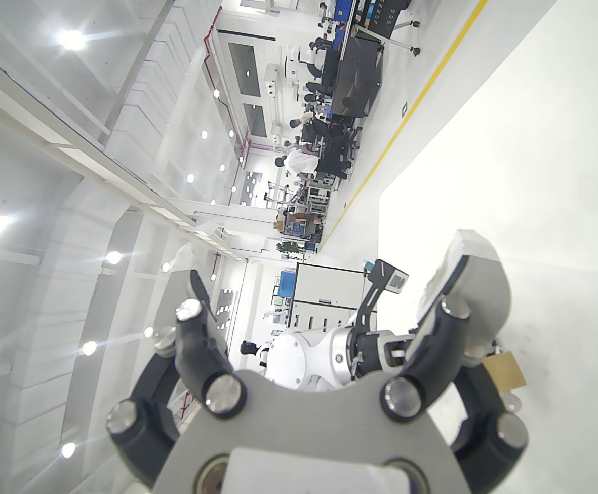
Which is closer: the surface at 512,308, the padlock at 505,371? the padlock at 505,371
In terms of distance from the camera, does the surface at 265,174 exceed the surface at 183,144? yes
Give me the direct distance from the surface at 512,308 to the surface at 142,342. roughly 18 ft
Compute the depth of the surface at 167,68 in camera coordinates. roughly 11 ft
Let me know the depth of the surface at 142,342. roughly 15 ft
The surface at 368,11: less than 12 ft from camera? yes
